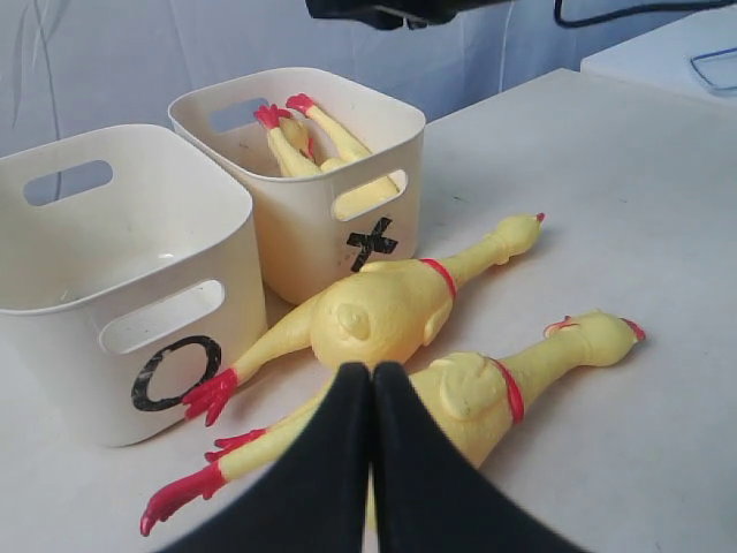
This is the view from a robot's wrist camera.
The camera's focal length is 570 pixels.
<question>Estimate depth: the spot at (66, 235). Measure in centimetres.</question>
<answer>53.7</answer>
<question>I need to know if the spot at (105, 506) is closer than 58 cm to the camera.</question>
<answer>Yes.</answer>
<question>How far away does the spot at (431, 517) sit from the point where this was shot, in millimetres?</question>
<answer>65</answer>
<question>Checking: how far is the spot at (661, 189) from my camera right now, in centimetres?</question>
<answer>64.8</answer>
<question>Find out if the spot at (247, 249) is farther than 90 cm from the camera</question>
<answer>No.</answer>
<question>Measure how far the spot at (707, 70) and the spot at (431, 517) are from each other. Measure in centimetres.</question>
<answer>101.5</answer>
